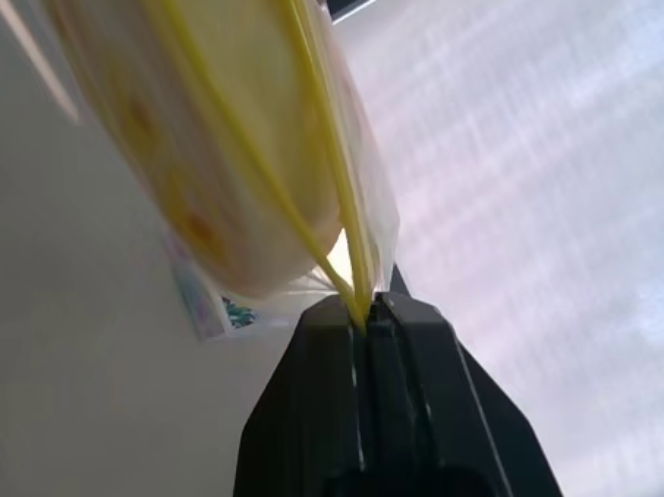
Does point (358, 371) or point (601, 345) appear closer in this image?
point (358, 371)

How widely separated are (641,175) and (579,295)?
0.16m

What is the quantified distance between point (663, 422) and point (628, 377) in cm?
6.4

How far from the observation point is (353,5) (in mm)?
695

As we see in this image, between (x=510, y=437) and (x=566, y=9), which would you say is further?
(x=566, y=9)

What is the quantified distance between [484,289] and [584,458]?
0.777 feet

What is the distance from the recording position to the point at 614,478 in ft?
2.28

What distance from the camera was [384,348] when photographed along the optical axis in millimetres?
74

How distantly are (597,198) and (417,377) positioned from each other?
2.321 ft

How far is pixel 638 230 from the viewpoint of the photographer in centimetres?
69.0

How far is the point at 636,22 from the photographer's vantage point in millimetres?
678

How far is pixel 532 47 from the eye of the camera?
0.72 metres

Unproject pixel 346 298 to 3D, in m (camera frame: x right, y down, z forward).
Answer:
(0.002, 0.008, 0.086)

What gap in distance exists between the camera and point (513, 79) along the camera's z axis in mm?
726

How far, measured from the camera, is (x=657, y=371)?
68.3cm

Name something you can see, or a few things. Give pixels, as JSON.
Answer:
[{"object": "orange snack", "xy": [210, 106]}]

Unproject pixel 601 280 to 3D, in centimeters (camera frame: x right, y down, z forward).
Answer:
(32.3, 3.9, 70.1)
